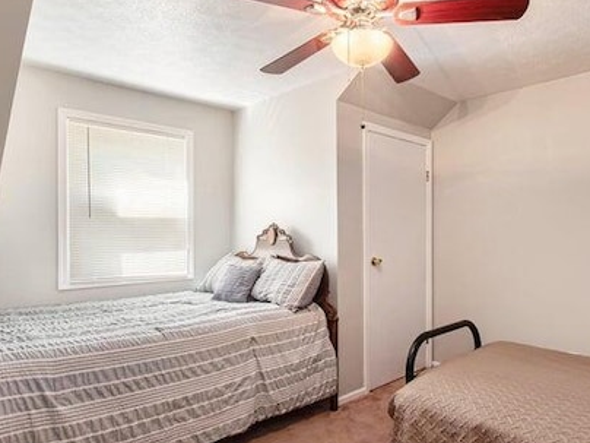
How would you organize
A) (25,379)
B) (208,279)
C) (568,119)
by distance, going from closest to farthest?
(25,379) < (568,119) < (208,279)

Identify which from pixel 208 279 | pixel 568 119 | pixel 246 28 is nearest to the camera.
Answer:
pixel 246 28

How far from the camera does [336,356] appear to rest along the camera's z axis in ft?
9.96

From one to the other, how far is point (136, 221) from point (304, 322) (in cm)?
168

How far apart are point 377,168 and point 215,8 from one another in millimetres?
1670

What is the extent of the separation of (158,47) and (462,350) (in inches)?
127

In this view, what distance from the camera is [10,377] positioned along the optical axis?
199cm

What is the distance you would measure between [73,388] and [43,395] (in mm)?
117

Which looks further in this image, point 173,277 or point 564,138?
point 173,277

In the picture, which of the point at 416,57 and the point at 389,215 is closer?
the point at 416,57

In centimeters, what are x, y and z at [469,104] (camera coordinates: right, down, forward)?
(149, -100, 352)

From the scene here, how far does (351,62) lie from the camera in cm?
169

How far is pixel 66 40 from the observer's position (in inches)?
107

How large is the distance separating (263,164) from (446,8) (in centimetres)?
249

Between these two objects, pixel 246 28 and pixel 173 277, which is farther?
pixel 173 277

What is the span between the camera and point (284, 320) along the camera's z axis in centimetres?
284

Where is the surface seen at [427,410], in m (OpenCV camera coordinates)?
(0.69, 0.97, 2.19)

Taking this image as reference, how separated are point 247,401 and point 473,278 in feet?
6.75

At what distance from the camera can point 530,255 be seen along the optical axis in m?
3.14

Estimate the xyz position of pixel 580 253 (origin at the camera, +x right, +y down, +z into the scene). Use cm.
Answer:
(204, 23, 287)

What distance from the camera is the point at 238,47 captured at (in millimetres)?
2686

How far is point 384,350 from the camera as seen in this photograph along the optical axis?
3.41 metres

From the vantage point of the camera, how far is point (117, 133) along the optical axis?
3.60m
